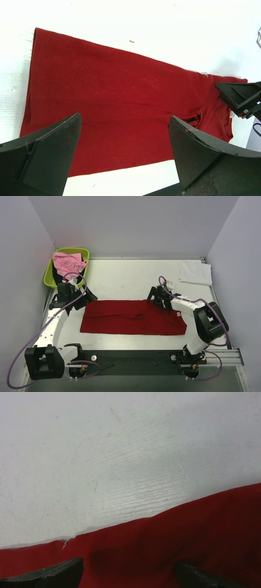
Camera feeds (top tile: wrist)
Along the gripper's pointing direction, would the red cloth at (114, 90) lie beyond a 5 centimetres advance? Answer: Yep
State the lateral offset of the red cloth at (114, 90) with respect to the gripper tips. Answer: Left by 2.3 centimetres
